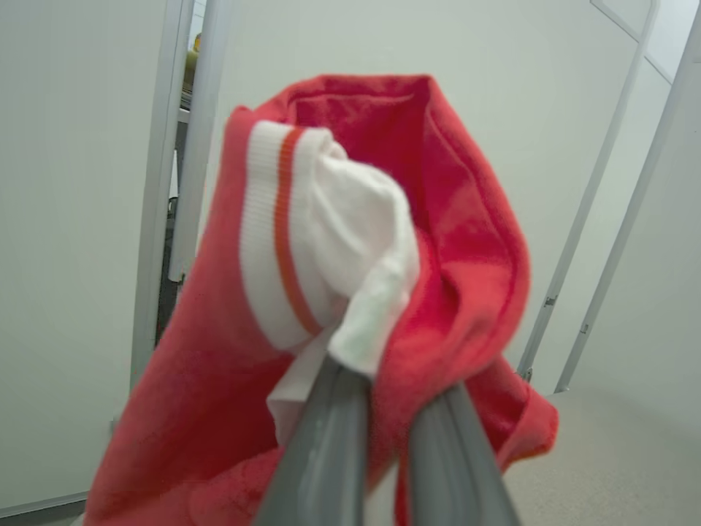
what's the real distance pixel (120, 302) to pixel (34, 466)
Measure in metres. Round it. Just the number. 0.32
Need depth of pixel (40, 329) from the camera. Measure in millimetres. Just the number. 556
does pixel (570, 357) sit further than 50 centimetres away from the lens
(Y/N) Y
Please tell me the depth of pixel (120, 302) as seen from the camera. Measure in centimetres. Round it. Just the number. 59
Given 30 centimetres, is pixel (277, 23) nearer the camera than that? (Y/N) N
